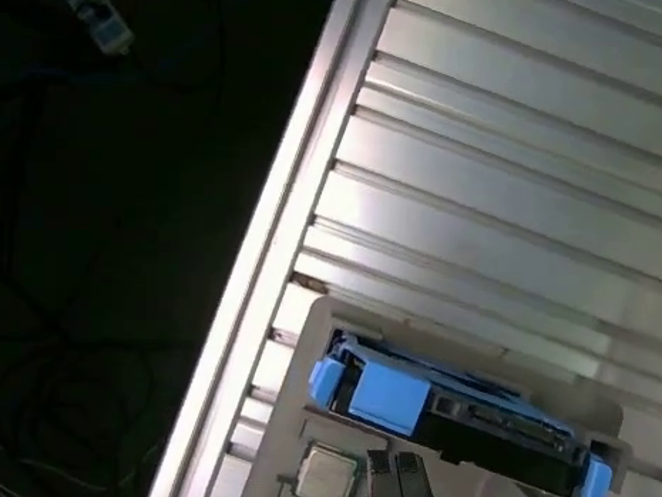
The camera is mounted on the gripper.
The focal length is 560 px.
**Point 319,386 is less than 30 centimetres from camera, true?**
yes

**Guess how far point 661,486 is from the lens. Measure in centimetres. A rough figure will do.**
36

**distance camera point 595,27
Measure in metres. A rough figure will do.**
0.38

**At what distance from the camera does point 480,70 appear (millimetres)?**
379

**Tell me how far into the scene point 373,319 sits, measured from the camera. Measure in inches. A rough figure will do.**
14

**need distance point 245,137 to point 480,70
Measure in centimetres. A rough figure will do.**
90

